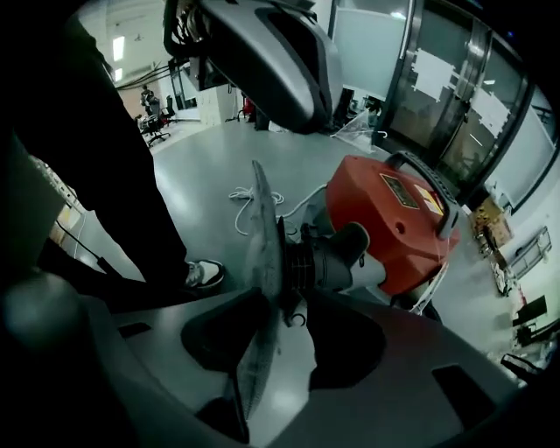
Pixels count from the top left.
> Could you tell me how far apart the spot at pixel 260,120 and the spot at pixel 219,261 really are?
163cm
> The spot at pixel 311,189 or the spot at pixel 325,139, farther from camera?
the spot at pixel 325,139
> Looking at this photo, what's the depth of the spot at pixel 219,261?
51cm
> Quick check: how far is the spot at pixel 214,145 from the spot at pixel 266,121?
69cm
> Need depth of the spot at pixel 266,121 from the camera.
136cm
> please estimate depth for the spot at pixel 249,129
146cm
